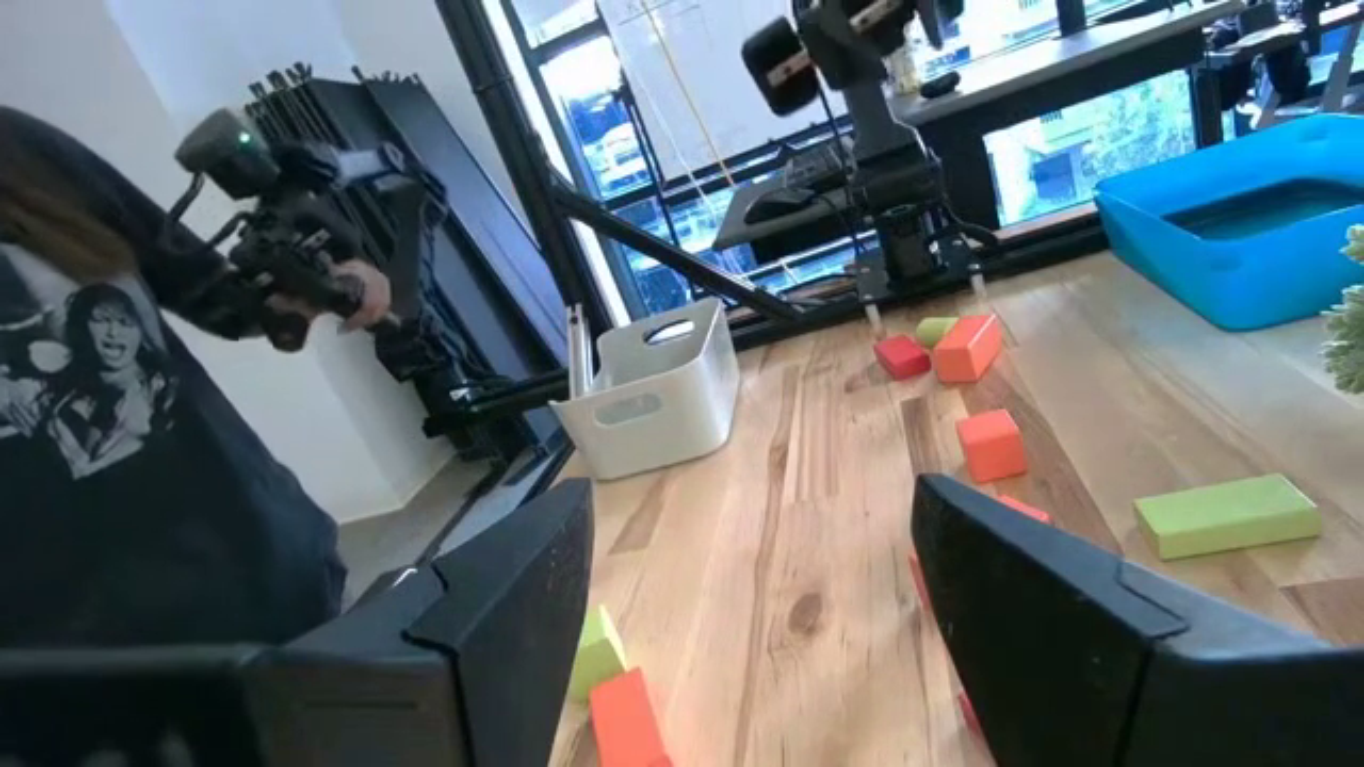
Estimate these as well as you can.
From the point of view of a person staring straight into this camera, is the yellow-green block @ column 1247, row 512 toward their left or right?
left
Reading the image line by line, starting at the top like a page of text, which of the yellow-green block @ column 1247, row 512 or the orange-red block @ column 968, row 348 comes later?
the yellow-green block
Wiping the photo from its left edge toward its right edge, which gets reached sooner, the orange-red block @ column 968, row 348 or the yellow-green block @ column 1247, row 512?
the orange-red block
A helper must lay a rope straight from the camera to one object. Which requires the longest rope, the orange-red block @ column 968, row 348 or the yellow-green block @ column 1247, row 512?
the orange-red block
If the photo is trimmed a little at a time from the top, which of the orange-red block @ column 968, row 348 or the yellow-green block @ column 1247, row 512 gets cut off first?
the orange-red block
